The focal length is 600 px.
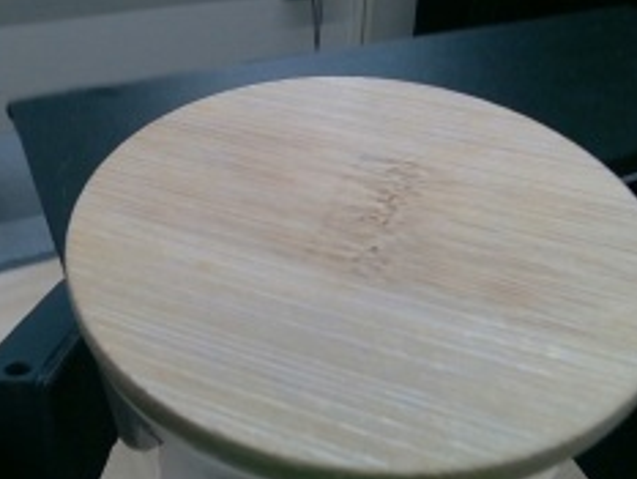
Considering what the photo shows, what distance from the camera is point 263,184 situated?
0.276 feet

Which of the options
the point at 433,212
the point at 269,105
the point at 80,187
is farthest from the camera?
the point at 80,187

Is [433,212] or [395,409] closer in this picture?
[395,409]

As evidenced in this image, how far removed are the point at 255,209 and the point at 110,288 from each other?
0.88 inches

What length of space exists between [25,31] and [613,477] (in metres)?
1.680

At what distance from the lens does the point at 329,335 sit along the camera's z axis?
2.55 inches

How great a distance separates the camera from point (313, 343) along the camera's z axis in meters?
0.064

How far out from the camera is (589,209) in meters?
0.084

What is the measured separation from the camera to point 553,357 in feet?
0.213

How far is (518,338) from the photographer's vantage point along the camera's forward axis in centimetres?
6.7

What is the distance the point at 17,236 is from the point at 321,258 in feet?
6.180

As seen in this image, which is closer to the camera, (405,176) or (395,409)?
(395,409)

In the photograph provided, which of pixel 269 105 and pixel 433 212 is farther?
pixel 269 105

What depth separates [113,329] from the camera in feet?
0.207

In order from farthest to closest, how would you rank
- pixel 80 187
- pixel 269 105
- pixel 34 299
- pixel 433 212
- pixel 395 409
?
pixel 34 299 → pixel 80 187 → pixel 269 105 → pixel 433 212 → pixel 395 409

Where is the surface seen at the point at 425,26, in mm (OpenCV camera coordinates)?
(292, -594, 1711)

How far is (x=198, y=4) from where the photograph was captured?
164.1cm

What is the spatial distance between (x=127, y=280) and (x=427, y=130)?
0.178ft

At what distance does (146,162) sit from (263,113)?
0.024m

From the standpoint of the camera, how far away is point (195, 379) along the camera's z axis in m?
0.059

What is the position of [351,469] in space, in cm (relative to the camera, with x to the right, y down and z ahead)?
(0.3, 2.1, 5.3)

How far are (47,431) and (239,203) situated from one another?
0.038m

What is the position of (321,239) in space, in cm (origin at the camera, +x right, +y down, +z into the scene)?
(0.0, 0.0, 7.6)
